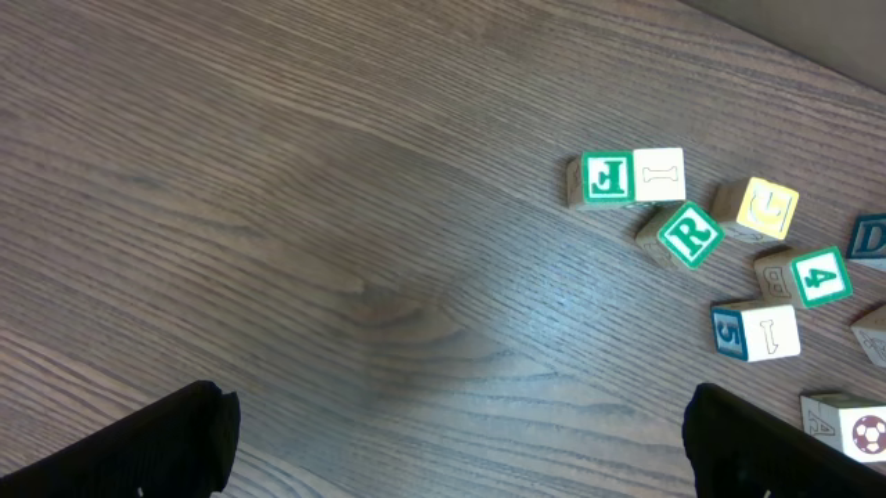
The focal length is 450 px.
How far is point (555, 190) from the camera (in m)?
0.288
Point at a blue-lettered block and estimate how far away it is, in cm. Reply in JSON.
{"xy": [865, 251], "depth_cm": 27.4}
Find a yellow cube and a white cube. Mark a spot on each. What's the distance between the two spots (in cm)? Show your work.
Yellow cube: pixel (755, 205), depth ≈ 25.8 cm
White cube: pixel (755, 324), depth ≈ 25.4 cm
Difference across the image ≈ 6.8 cm
Depth difference = 25.8 − 25.4 = 0.4 cm
Straight-line distance = √(difference across the image² + depth difference²) = √(6.8² + 0.4²) = 6.8 cm
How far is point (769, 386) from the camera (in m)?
0.283
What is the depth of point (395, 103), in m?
0.289
